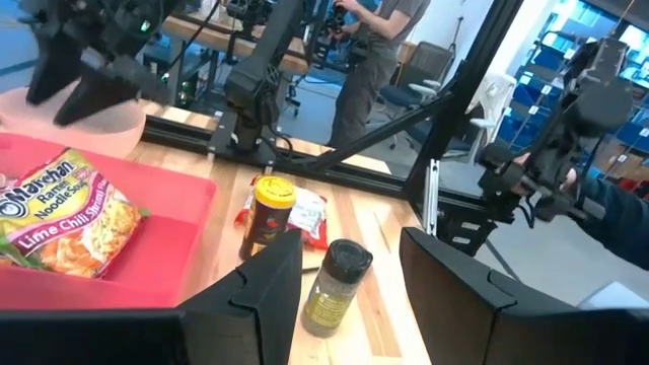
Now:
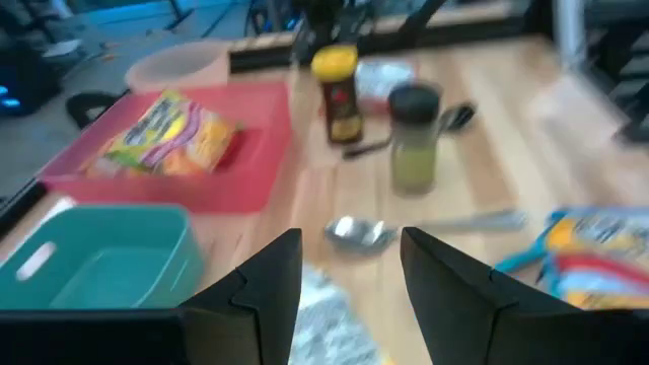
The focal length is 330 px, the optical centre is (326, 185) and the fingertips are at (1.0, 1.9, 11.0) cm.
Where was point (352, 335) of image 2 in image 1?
out of view
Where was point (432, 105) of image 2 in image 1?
[364, 271]
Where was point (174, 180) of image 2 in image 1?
[57, 276]
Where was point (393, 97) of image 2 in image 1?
[335, 252]
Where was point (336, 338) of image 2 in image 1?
out of view
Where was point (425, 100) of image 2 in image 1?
[359, 265]
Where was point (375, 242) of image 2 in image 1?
out of view
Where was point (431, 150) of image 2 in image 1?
[349, 303]
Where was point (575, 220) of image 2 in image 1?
out of view
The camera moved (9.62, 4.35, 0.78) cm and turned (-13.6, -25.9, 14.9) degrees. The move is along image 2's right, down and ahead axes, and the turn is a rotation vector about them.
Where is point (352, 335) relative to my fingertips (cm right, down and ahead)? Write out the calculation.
In image 1: out of view, so can't triangulate
Depth ≈ 22.0 cm
Right of the camera = (x - centre x) * depth / focal length = (352 - 326) * 22.0 / 330 = 1.7 cm
Down from the camera = (y - centre y) * depth / focal length = (335 - 185) * 22.0 / 330 = 10.0 cm
From the fingertips = (right, down, depth) - fingertips = (1.7, 10.0, 22.0) - (1.0, 1.9, 11.0) = (0.7, 8.1, 11.0) cm
Between the fingers? no
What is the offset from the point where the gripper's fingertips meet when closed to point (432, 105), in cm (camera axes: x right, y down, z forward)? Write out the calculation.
In image 1: (364, 271)
Lens distortion: small
Without the rotation = (364, 271) rotated by (13.6, 25.9, -14.9) degrees = (546, 162)
Parallax in x = 546 - 432 = 114 px
Pixels from centre = 546 - 326 = 220 px
Depth = (focal length * move right - pixels from centre * move ahead) / parallax = (330 * 9.62 - 220 * 0.78) / 114 = (3174.6 - 171.6) / 114 = 3003 / 114 = 26.3 cm
Right of the camera = (x - centre x) * depth / focal length = (432 - 326) * 26.3 / 330 = 8.4 cm
Down from the camera = (y - centre y) * depth / focal length = (105 - 185) * 26.3 / 330 = -6.4 cm
From the fingertips = (right, down, depth) - fingertips = (8.4, -6.4, 26.3) - (1.0, 1.9, 11.0) = (7.4, -8.3, 15.3) cm
Between the fingers? no
